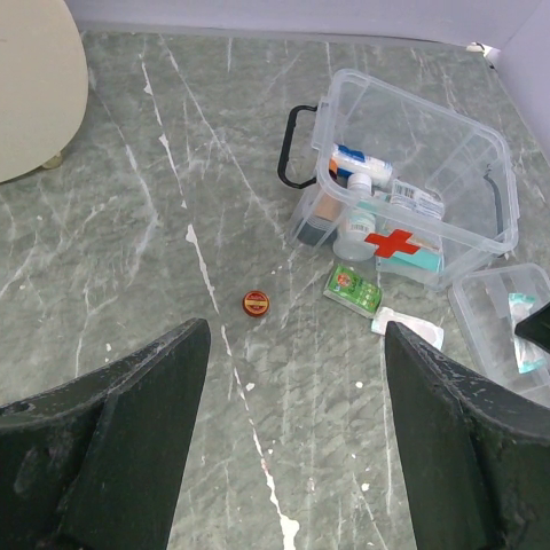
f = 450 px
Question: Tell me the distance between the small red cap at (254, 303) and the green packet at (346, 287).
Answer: Taking depth into account, the small red cap at (254, 303) and the green packet at (346, 287) are 98 millimetres apart.

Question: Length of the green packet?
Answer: At its longest, the green packet measures roughly 61 millimetres.

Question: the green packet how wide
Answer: The breadth of the green packet is about 37 millimetres.

